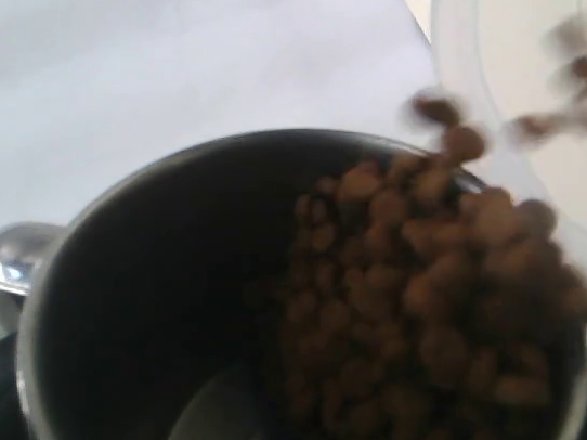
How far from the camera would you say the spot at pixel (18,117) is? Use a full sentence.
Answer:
The distance from the camera to the spot at pixel (18,117) comes out to 16.6 inches.
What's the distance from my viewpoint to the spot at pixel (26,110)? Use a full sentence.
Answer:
In camera coordinates, the spot at pixel (26,110) has a depth of 16.7 inches.
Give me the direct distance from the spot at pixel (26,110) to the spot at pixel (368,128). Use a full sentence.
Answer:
The distance of the spot at pixel (26,110) from the spot at pixel (368,128) is about 10.7 inches.
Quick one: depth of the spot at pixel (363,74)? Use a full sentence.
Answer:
Along the camera's viewing axis, the spot at pixel (363,74) is 18.3 inches out.
